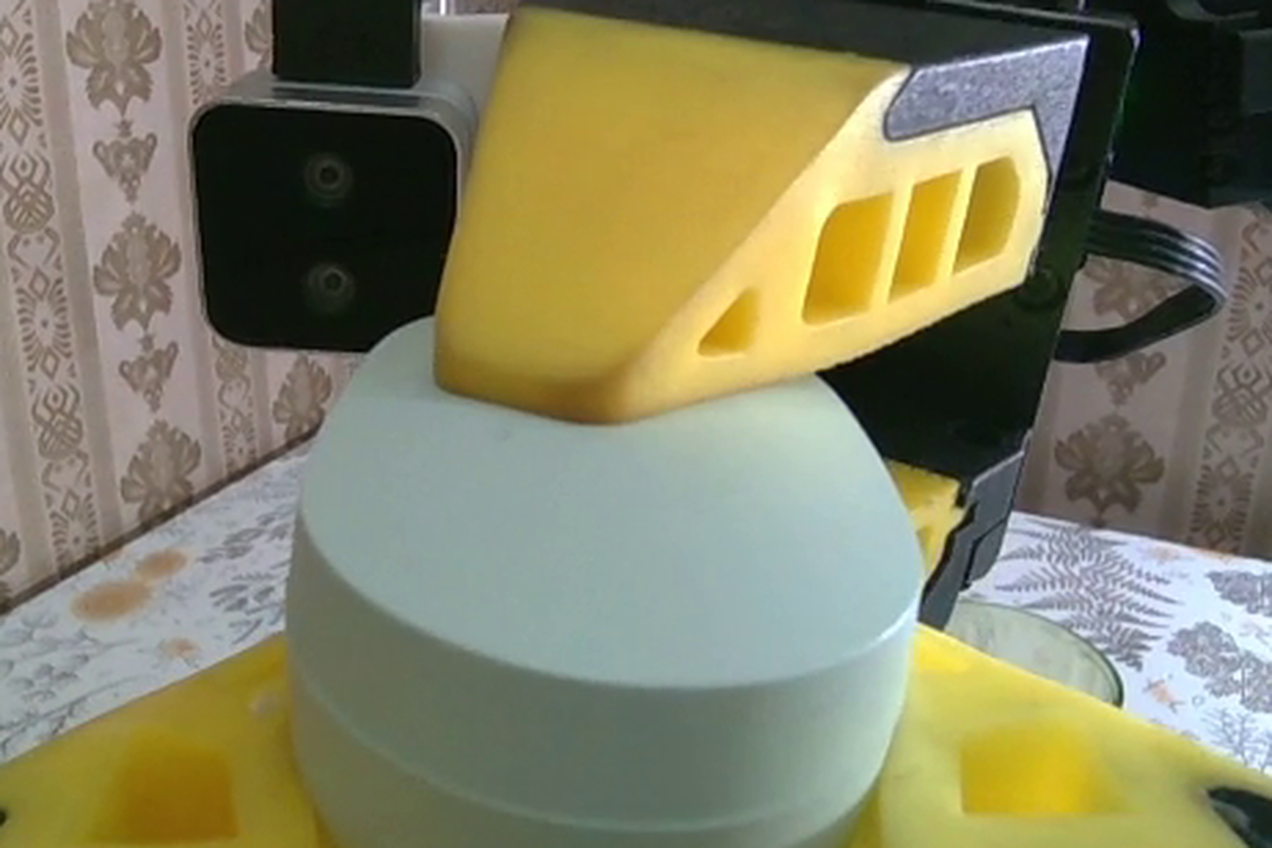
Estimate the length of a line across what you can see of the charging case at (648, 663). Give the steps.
True size ≈ 3.7 cm
Edges: (287, 612), (900, 700)
Size in the image = √((900 − 287)² + (700 − 612)²) = 619 px
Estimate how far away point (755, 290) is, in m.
0.075
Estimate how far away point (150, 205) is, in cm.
66.1
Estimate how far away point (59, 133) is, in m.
0.595
